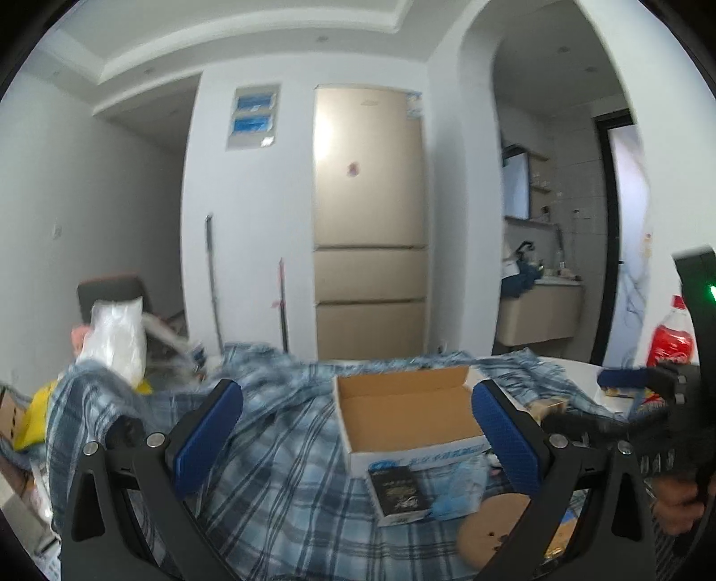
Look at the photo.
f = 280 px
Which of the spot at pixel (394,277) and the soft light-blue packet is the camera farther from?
The spot at pixel (394,277).
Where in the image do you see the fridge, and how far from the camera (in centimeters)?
(368,224), 117.9 cm
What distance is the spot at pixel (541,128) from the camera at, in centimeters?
163.1 cm.
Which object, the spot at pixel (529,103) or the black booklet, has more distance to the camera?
The spot at pixel (529,103).
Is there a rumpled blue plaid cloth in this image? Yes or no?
Yes.
